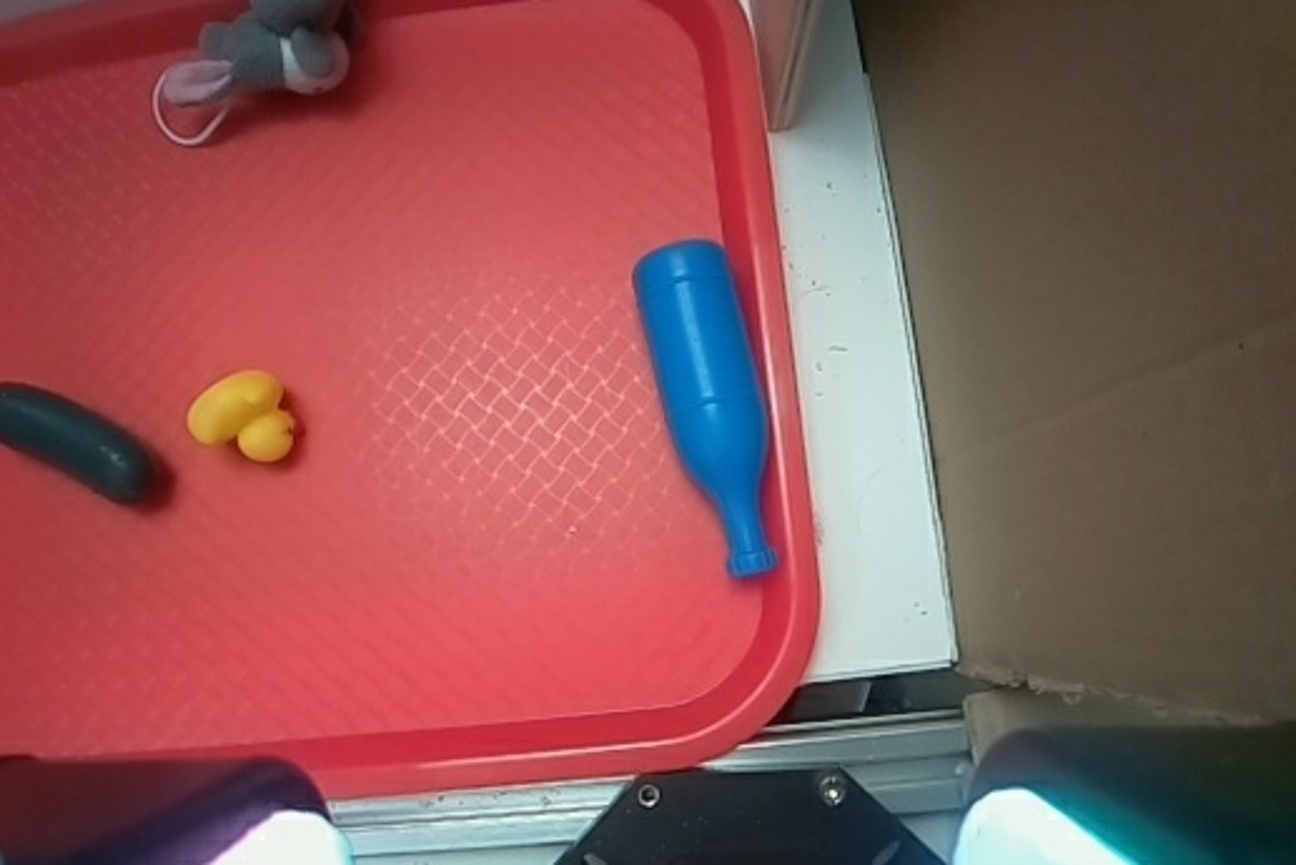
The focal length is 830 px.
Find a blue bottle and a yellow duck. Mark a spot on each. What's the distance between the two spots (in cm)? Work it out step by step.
Blue bottle: at (705, 387), depth: about 27.3 cm
Yellow duck: at (244, 417), depth: about 28.8 cm
Gap in the image plane: about 16.1 cm
Depth gap = 28.8 - 27.3 = 1.5 cm
Straight-line distance = sqrt(gap in the image plane^2 + depth gap^2) = sqrt(16.1^2 + 1.5^2) = 16.2 cm
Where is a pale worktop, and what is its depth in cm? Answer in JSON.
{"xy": [868, 527], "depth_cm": 29.9}
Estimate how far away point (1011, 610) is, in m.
0.25
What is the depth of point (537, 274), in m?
0.30
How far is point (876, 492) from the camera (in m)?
0.30
